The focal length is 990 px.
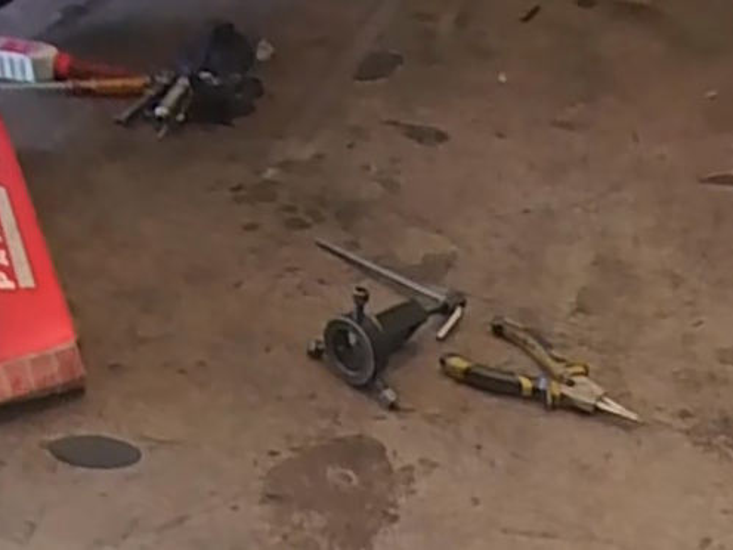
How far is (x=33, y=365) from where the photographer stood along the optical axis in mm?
735

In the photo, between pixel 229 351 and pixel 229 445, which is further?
pixel 229 351

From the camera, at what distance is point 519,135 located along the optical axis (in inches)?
49.40

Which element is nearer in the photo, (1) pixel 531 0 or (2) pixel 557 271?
(2) pixel 557 271

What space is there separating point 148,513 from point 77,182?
527 millimetres

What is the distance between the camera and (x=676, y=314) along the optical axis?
0.893m

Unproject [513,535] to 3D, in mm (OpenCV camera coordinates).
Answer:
(98, 174, 664)

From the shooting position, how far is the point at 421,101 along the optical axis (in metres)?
1.342

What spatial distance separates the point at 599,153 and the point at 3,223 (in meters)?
0.683

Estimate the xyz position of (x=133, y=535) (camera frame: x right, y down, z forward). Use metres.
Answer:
(-0.154, 0.173, 0.656)

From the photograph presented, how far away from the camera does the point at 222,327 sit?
86.3cm

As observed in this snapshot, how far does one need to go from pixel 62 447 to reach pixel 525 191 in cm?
59.3

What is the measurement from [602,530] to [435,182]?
543 mm

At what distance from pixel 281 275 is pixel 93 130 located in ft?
1.398

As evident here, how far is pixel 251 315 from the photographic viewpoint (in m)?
0.889

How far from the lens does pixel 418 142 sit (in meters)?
1.234

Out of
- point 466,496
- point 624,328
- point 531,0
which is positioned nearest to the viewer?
point 466,496

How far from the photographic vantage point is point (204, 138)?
120.7 cm

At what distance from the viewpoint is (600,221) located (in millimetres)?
1046

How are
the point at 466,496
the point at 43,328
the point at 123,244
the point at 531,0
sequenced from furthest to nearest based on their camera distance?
the point at 531,0
the point at 123,244
the point at 43,328
the point at 466,496

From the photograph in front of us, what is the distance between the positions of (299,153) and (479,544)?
66.0 cm

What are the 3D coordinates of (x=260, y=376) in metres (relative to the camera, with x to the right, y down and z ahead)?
(-0.086, 0.082, 0.806)
